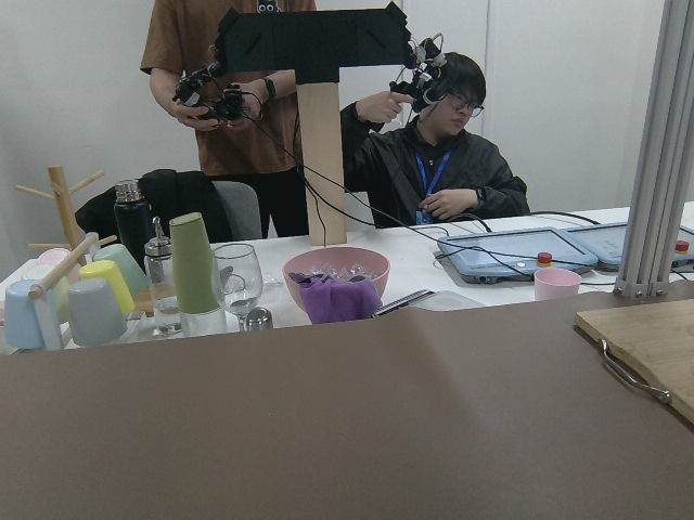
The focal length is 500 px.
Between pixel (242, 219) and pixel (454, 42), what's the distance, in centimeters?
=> I get 161.3 cm.
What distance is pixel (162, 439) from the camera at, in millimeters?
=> 505 mm.
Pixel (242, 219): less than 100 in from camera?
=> Yes.
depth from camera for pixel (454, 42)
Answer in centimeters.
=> About 247.6 cm.
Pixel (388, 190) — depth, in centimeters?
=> Close to 160.1 cm.
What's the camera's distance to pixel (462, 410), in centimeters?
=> Roughly 52.7 cm.
